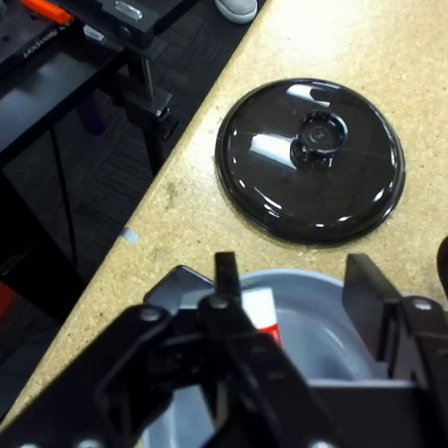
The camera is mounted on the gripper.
**Question:** Would a 2.2 inches slot accommodate the black lid widthwise? Return JSON.
**Answer:** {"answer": false}

**Question:** depth of the black lid
In inches, please. Return JSON.
**Answer:** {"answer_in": 11.2}

